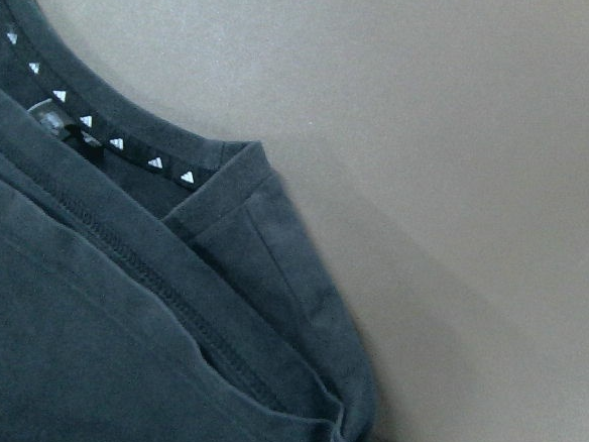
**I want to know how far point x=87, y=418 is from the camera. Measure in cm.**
~19.3 cm

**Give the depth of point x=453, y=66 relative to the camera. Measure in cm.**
~20.5 cm

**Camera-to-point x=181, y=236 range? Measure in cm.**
~20.0 cm

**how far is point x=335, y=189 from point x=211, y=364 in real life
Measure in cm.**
~9.0 cm

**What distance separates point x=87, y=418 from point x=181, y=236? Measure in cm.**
~8.3 cm

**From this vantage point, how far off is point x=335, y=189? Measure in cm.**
~20.4 cm

